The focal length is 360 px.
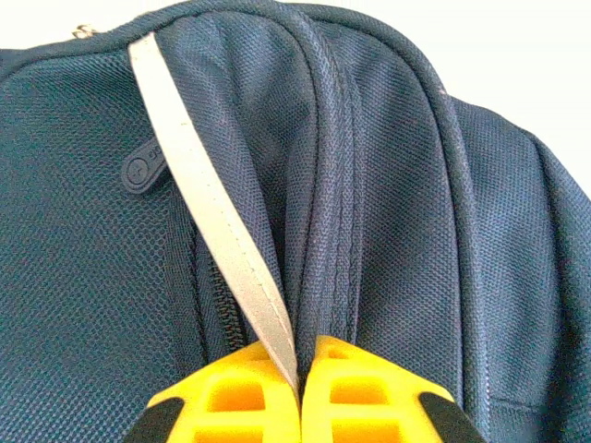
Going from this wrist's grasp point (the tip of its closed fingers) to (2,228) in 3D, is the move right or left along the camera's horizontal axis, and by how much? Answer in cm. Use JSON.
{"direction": "left", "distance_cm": 9.6}

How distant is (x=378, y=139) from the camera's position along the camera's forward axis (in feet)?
0.37

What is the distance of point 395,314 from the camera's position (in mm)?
98

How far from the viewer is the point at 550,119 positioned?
47.3 cm

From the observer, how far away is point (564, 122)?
0.48 metres

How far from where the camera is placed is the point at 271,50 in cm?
10.0

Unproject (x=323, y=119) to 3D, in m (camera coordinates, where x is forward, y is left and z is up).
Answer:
(0.090, -0.007, 0.025)

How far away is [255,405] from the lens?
0.07m

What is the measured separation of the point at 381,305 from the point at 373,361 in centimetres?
2.6

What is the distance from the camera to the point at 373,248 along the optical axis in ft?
0.35

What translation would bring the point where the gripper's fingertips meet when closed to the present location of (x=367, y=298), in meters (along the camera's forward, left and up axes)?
(0.008, -0.018, 0.013)

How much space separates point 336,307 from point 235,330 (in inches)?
1.07

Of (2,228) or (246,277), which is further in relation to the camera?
(2,228)

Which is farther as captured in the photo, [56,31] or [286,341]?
[56,31]

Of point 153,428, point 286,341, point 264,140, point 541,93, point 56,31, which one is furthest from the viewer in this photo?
point 541,93

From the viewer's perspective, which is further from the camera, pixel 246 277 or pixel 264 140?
pixel 264 140

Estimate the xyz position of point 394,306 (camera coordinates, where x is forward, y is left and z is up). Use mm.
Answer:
(99, -27, -23)

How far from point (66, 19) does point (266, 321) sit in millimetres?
455

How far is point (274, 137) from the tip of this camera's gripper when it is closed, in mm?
58

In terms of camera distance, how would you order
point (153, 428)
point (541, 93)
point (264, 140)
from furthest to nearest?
point (541, 93), point (264, 140), point (153, 428)

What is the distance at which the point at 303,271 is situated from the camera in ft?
0.28

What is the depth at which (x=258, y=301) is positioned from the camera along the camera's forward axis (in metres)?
0.07

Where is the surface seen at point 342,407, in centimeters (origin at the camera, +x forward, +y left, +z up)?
(6.0, -0.8, -3.1)

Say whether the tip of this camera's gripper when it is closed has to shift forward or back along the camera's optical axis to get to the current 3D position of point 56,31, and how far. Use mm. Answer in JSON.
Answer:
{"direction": "forward", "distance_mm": 286}

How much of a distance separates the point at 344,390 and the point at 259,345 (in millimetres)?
23

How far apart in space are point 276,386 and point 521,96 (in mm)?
538

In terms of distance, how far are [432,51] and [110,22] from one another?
381mm
